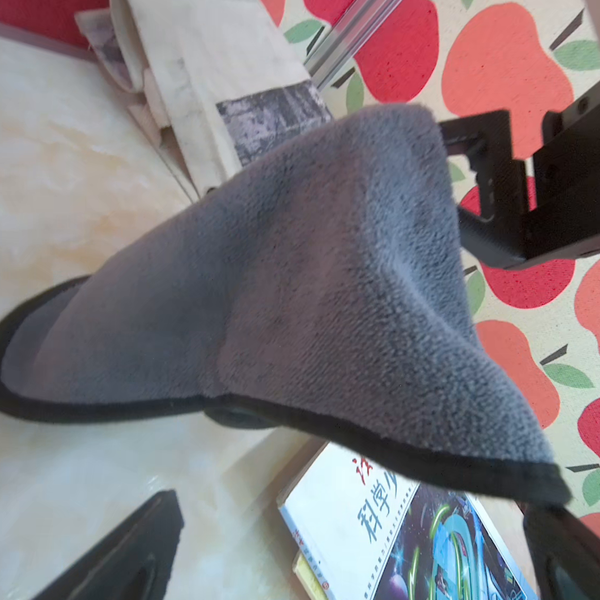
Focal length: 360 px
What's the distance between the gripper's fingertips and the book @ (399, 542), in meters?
0.204 metres.

